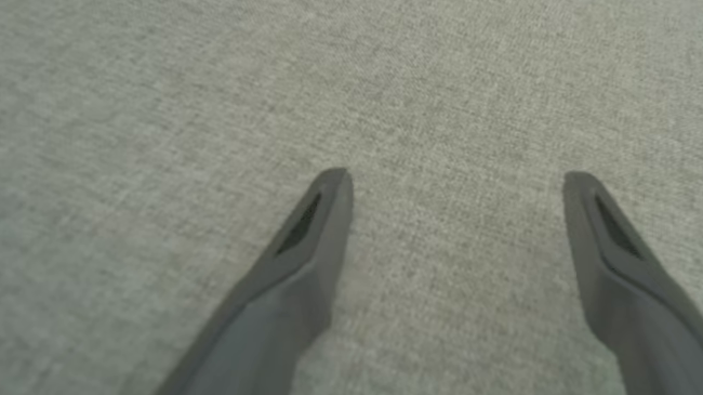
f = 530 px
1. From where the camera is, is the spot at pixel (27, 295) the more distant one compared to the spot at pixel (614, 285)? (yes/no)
yes
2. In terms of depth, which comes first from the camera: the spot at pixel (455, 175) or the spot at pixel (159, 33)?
the spot at pixel (455, 175)
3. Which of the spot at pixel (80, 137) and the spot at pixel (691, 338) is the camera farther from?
the spot at pixel (80, 137)
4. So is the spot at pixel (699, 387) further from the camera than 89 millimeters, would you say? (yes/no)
no
